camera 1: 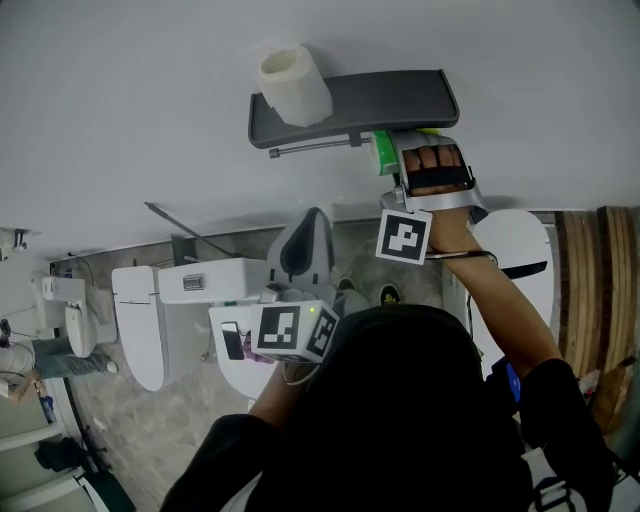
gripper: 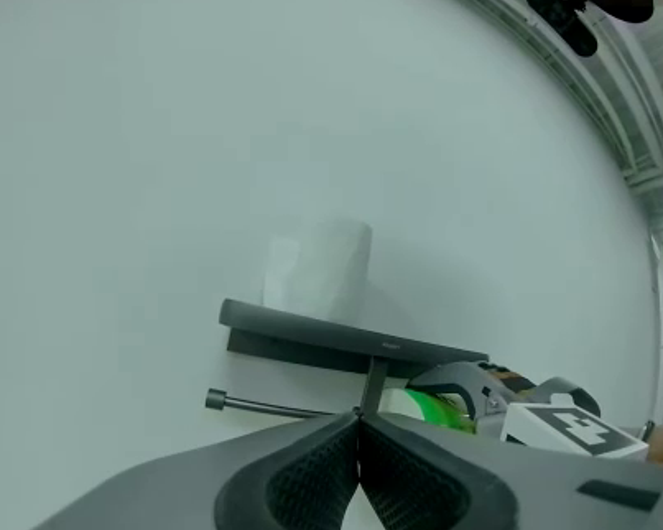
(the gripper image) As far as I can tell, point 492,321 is 36.9 centimeters from the camera.
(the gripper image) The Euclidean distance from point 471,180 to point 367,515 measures 58.7 centimeters.
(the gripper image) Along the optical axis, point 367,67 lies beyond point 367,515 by 16.4 centimeters.
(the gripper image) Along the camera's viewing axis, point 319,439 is 7.6 centimeters out.
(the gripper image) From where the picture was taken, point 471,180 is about 41.9 centimeters away.
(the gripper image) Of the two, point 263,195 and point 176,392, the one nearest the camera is point 176,392.
